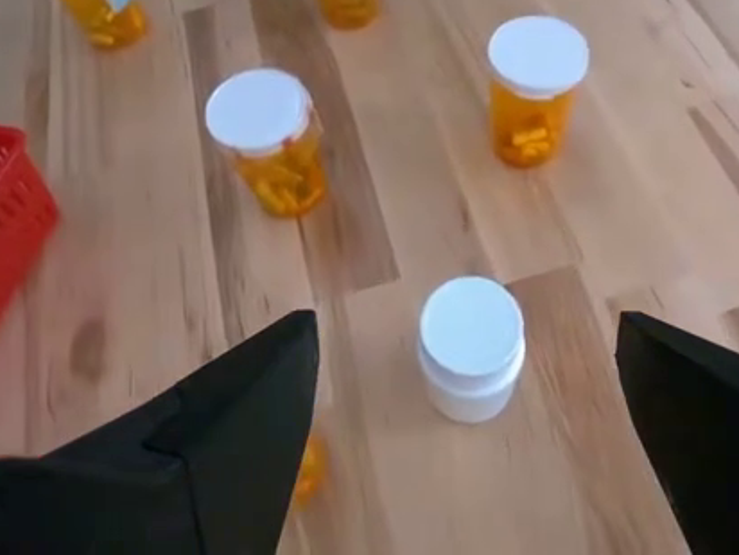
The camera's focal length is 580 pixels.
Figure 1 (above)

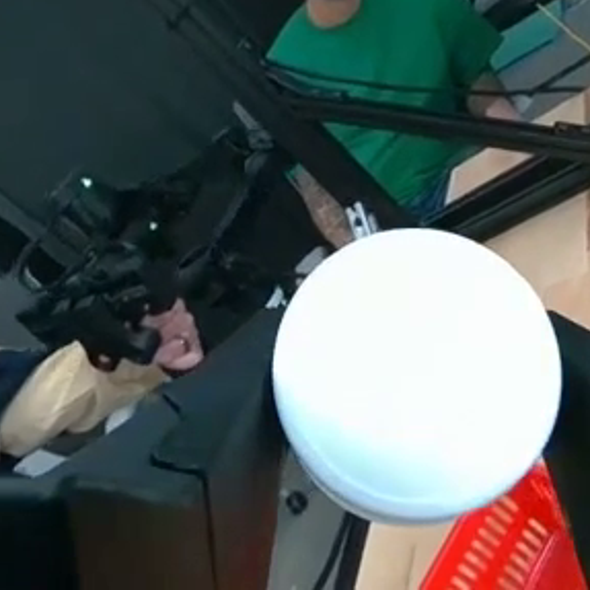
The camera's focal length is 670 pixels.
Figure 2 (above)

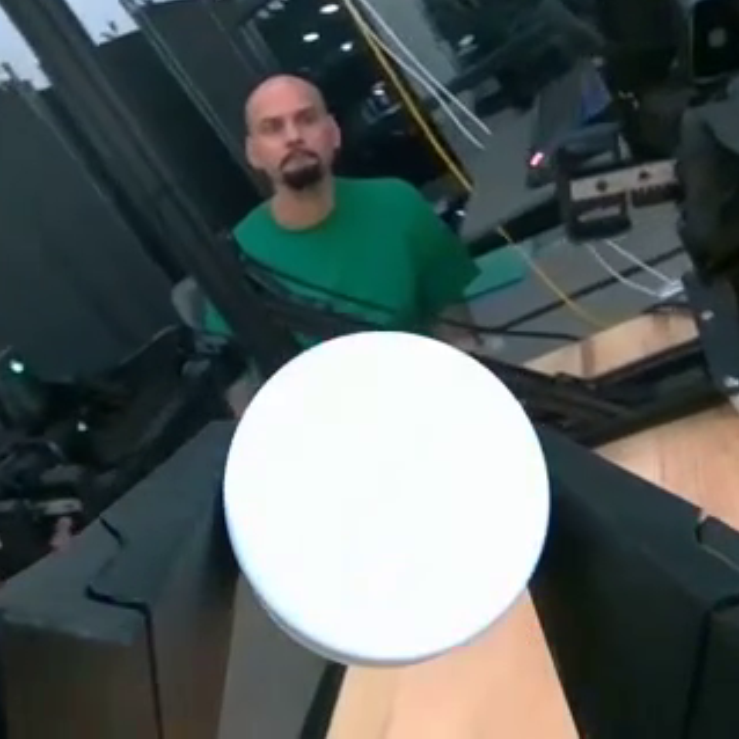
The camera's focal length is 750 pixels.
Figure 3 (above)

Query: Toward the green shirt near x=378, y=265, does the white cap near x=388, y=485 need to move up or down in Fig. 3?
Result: up
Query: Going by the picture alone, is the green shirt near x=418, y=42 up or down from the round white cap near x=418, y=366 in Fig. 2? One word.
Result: up
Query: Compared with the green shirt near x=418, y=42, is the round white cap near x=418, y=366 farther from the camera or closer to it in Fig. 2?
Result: closer
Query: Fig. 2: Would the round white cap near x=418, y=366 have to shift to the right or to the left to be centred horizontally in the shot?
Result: left
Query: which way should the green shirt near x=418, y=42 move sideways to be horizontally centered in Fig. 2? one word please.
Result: left
